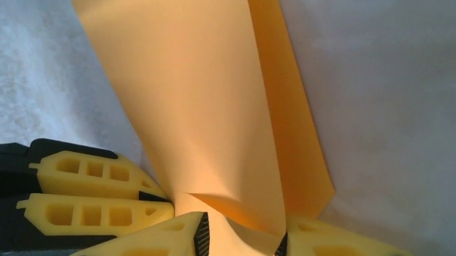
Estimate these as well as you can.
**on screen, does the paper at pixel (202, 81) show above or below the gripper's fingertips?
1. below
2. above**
2.

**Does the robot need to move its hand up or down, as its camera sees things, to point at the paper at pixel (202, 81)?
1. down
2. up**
2.

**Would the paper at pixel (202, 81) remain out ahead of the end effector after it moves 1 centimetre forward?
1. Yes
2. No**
1.

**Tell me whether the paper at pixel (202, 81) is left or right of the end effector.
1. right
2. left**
2.

